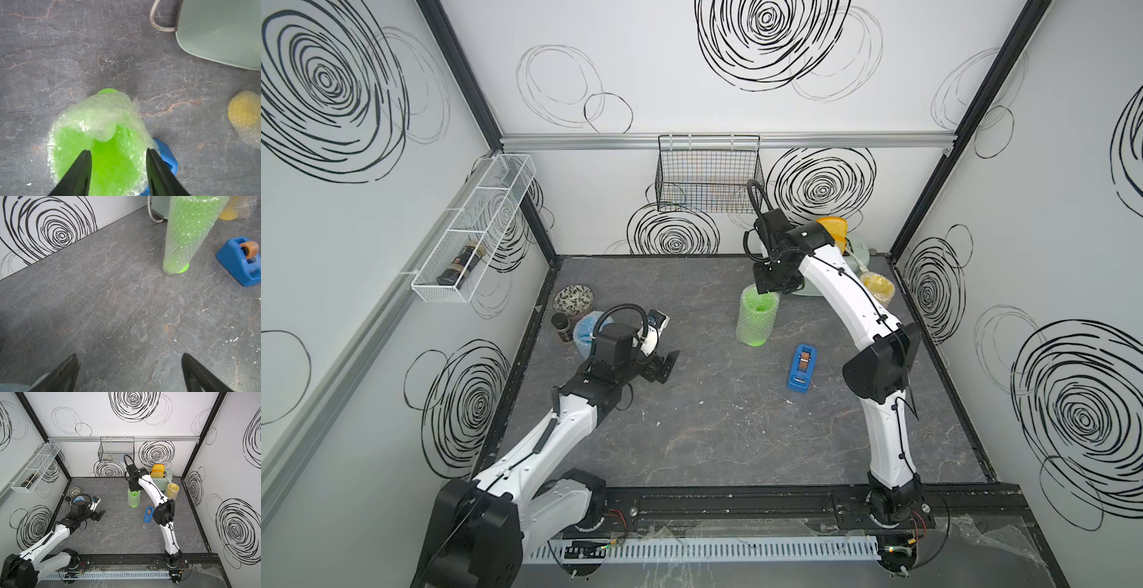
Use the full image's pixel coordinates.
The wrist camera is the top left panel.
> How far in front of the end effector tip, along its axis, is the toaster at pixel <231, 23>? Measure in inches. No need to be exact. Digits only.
4
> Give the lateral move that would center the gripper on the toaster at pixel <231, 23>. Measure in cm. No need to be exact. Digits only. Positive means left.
-14
